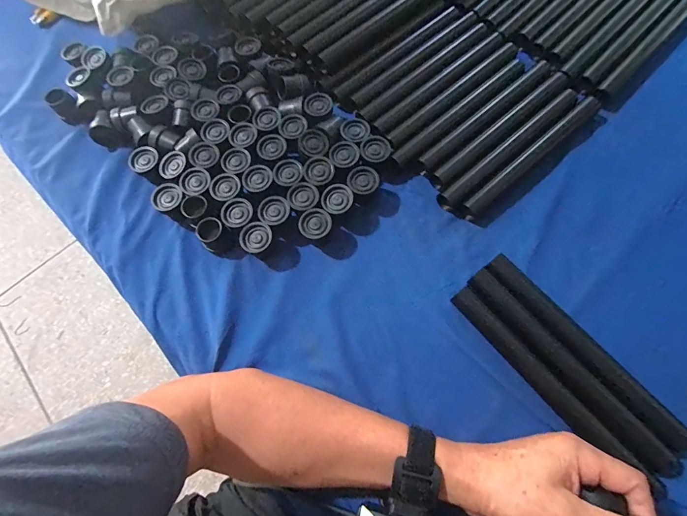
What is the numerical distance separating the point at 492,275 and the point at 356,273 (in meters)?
0.144

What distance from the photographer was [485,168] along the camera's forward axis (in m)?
0.409

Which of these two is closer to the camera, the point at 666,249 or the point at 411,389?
the point at 411,389

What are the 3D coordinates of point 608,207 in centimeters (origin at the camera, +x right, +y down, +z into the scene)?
(30.6, -5.9, 40.3)

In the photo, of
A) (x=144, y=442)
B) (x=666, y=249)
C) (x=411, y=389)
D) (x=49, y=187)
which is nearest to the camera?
(x=144, y=442)

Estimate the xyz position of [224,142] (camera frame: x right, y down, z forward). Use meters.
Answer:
(-0.147, -0.143, 0.429)

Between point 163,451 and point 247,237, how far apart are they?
21.4 centimetres

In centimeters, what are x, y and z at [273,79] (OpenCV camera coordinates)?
(-9.2, -23.6, 46.2)

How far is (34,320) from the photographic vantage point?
1.170m

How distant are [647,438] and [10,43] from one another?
3.194 feet

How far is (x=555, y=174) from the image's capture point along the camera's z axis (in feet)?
1.369

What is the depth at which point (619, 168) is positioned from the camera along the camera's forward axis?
0.418 meters

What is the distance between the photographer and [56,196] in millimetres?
450

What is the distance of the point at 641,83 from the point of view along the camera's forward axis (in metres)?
0.448

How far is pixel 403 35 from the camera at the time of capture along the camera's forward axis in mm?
491

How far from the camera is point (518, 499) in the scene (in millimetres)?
244

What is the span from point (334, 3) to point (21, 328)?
1376mm

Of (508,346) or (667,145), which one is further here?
(667,145)

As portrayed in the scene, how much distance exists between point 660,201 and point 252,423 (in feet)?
1.629

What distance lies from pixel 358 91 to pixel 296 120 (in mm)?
93

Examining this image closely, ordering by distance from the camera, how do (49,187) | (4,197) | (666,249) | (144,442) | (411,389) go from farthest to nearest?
(4,197), (49,187), (666,249), (411,389), (144,442)

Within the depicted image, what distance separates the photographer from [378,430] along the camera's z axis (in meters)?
0.287

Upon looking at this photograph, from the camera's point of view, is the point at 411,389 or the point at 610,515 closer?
the point at 610,515
